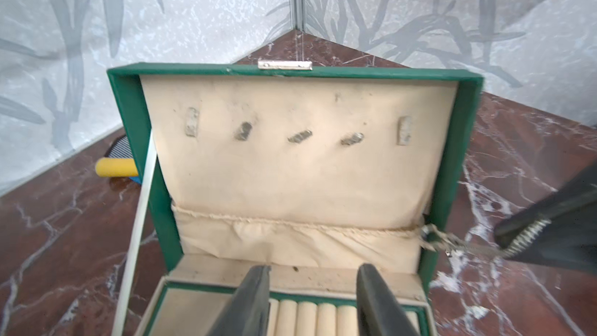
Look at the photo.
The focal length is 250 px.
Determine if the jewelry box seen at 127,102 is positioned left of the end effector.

yep

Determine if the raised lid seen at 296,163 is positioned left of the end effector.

yep

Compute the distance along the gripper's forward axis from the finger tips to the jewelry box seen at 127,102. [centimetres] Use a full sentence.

To be level with the jewelry box seen at 127,102, the gripper must still advance 9.6 centimetres.

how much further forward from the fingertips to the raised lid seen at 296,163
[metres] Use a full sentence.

In the gripper's forward direction, the gap from the tips to the raised lid seen at 296,163 measures 0.099 metres.

